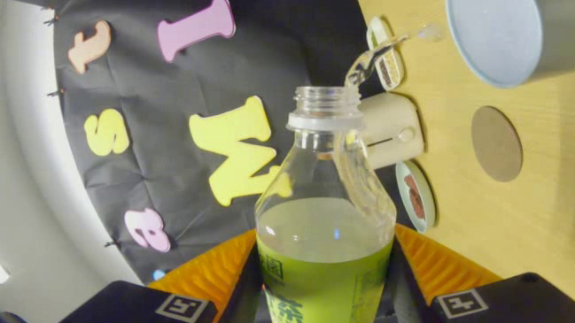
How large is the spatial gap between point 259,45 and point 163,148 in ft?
1.82

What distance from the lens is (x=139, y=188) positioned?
1.09m

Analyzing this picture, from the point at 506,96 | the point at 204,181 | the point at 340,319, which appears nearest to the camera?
the point at 340,319

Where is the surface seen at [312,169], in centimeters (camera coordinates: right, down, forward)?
(0.9, 0.4, 10.8)

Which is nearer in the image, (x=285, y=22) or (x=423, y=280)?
(x=423, y=280)

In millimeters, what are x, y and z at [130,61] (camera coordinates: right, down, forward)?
(-617, -395, 906)

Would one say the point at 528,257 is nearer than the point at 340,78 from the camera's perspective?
Yes

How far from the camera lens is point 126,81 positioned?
94.1 cm

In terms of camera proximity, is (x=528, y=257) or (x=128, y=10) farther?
(x=128, y=10)

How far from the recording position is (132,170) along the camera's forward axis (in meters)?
1.07

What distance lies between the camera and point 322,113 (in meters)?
0.10

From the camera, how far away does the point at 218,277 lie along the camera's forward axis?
0.329 feet

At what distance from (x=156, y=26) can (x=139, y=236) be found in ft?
3.43

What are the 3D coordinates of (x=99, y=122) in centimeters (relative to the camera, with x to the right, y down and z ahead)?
(-82.9, -14.3, 103.7)

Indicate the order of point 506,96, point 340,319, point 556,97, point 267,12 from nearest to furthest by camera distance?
point 340,319, point 556,97, point 506,96, point 267,12

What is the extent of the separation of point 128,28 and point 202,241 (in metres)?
0.99

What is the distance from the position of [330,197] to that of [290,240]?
0.079ft

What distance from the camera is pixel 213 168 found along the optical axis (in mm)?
971

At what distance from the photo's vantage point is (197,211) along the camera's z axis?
1.05m

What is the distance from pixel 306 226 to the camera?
103mm

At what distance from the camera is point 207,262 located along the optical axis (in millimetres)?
110

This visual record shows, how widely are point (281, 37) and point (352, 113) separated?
76.3cm

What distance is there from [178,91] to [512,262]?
1.03 metres
